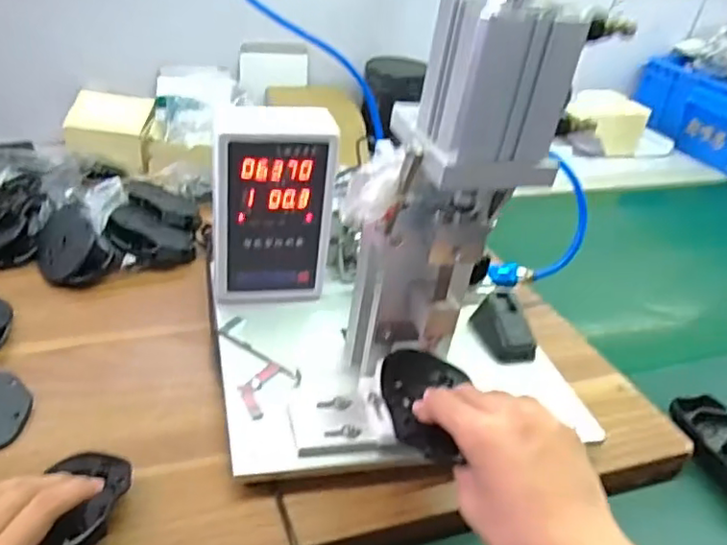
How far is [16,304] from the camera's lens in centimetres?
57.0

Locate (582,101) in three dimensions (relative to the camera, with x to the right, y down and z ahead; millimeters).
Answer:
(405, -322, 1202)

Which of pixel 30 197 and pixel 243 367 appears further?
pixel 30 197

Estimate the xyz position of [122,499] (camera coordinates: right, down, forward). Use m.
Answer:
(-0.168, 0.158, 0.403)

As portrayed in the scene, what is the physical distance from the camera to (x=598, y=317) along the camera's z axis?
1310 mm

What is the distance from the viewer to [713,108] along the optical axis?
1.20m

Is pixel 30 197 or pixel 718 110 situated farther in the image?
pixel 718 110

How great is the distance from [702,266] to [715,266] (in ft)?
0.07

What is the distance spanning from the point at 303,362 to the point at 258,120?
8.57 inches

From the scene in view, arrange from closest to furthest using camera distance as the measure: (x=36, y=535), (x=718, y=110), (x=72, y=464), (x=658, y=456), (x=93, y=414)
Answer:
1. (x=36, y=535)
2. (x=72, y=464)
3. (x=93, y=414)
4. (x=658, y=456)
5. (x=718, y=110)

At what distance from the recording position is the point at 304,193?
556mm

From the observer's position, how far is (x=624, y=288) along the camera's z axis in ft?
4.24

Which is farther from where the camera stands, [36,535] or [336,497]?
[336,497]

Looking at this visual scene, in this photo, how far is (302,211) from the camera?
1.855 ft

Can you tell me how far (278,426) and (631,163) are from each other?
1013mm

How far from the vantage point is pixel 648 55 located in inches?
53.22

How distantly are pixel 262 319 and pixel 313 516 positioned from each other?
0.21 m

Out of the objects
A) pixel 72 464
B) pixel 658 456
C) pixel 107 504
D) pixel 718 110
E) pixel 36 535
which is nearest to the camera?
pixel 36 535

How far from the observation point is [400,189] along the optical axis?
401 millimetres

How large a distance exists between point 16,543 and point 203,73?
2.755 feet

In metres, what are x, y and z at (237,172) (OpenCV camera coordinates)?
(-0.112, -0.089, 0.529)

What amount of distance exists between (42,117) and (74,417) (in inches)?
34.21

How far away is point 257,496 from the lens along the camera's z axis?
0.45 meters
